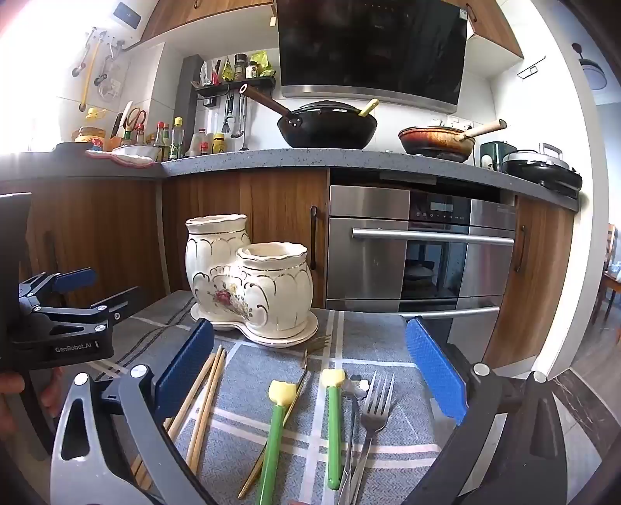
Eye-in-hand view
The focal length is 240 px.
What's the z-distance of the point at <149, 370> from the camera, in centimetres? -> 6.3
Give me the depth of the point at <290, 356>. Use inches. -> 10.3
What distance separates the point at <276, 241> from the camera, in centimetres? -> 58.3
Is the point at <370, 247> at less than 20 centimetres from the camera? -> no
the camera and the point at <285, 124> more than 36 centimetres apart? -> yes
